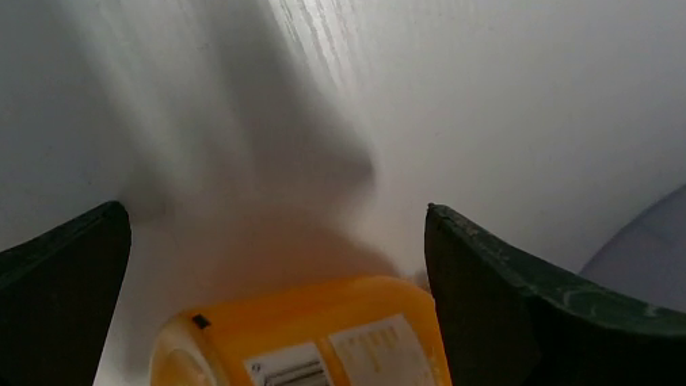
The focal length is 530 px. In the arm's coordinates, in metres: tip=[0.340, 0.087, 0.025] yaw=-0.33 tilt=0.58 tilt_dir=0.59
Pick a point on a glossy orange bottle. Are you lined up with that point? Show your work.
Glossy orange bottle: at (317, 381)
Spot straight below the gripper: (259, 193)
Gap right in the image: about -0.001 m
Gap up in the image: about -0.027 m
Image right, in the arm's axes = (cos(yaw), sin(yaw)) = (cos(-0.33), sin(-0.33)) = (0.946, -0.324)
Image up, in the arm's axes = (-sin(yaw), cos(yaw)) = (0.324, 0.946)
Move = gap right * image right + gap up * image up = -0.001 * (0.946, -0.324) + (-0.027) * (0.324, 0.946) = (-0.010, -0.025) m
Target = tip + move = (0.340, 0.087) + (-0.010, -0.025) = (0.330, 0.062) m
Distance to move = sqrt((-0.010)^2 + (-0.025)^2) = 0.027 m
Lined up (within 0.02 m)? 0.027 >= 0.02, so no
